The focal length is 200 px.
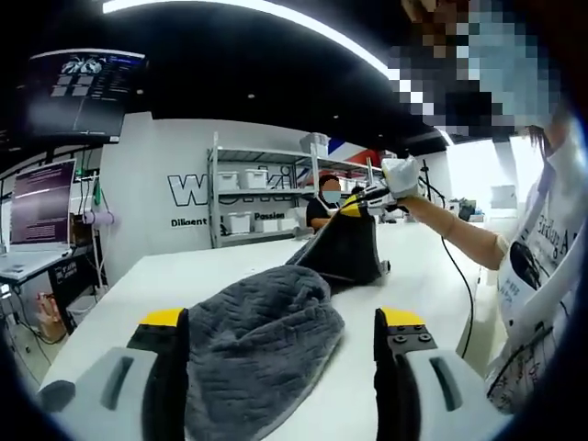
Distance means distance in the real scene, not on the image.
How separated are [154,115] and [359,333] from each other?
343.4cm

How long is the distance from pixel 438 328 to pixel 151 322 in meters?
0.34

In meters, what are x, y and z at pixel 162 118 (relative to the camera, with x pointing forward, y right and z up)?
(2.224, -1.974, 1.609)

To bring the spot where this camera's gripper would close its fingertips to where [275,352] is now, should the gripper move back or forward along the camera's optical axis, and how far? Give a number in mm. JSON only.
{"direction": "forward", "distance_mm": 77}

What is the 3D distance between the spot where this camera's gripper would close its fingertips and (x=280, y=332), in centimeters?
14.3

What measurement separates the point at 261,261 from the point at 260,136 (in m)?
2.87

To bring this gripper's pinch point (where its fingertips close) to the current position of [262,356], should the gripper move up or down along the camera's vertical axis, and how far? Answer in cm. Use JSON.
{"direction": "down", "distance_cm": 11.3}

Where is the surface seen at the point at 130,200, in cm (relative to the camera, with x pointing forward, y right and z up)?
(194.1, -210.5, 28.9)

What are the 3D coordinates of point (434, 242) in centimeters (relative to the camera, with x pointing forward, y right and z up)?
(74.9, 70.7, -9.6)

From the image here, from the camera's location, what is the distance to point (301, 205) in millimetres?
3450

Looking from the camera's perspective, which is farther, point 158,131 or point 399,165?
point 158,131

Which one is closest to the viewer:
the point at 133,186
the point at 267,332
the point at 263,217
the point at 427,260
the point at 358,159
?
the point at 267,332

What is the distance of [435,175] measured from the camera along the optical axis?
174.07 inches

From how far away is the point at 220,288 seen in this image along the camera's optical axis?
457mm

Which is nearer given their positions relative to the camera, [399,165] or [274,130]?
[399,165]

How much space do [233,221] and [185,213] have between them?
75.2 cm

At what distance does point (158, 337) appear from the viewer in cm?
6.5

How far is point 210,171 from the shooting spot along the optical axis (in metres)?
2.66

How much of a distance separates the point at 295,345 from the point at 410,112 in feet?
14.81

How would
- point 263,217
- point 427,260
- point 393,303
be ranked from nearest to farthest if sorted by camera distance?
point 393,303 → point 427,260 → point 263,217

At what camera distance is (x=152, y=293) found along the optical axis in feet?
1.29

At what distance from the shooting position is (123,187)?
6.142 feet

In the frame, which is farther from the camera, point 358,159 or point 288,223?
point 358,159

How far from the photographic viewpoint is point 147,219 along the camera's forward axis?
208.3 cm

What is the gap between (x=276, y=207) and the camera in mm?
3204

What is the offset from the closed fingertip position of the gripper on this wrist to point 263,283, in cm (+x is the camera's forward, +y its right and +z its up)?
(19.1, -4.1, -5.3)

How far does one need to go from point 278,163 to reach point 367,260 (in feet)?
9.98
